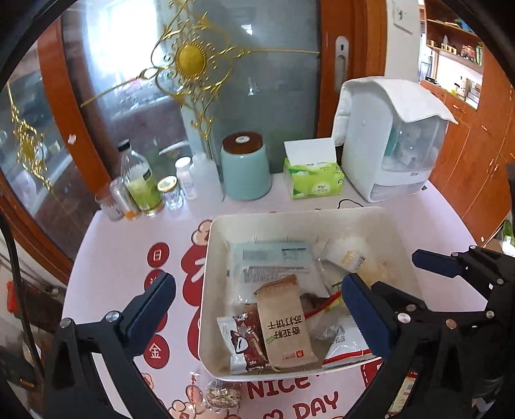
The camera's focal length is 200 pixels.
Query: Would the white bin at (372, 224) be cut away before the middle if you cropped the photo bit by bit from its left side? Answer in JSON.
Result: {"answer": "no"}
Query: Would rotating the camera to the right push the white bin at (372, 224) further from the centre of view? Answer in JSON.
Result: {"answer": "no"}
